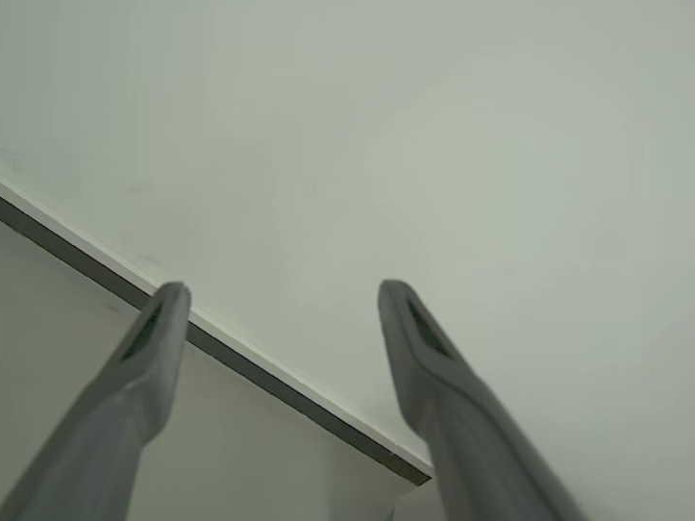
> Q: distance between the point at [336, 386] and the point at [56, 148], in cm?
About 63.1 centimeters
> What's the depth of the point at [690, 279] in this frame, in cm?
About 81.7 centimeters
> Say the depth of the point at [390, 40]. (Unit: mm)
About 602 millimeters
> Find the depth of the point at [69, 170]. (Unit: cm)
About 64.5 centimeters
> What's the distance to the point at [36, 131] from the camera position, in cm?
About 61.2 centimeters
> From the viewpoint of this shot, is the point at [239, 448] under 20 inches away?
No
